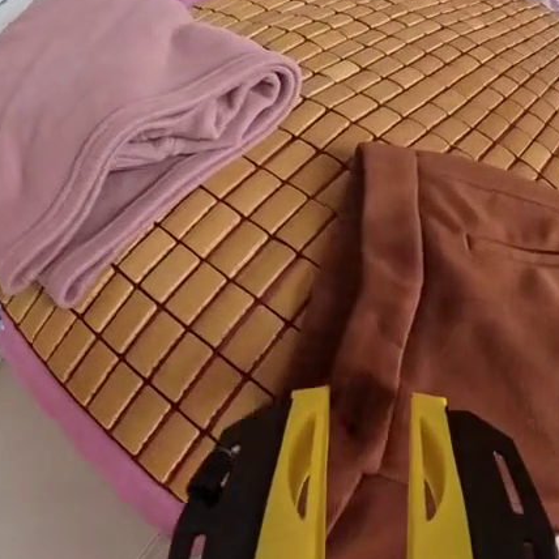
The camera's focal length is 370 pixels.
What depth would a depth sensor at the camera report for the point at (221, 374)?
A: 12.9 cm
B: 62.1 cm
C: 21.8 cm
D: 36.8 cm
C
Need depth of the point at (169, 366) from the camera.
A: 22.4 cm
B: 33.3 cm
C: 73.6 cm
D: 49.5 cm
A
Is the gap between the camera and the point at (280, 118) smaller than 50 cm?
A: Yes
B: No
A
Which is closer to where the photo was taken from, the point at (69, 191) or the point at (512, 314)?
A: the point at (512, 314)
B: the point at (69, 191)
A
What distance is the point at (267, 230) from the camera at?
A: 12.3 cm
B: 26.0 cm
B
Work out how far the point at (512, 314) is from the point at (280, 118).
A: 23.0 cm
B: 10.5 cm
A
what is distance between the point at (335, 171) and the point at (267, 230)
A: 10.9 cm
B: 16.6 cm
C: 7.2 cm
C
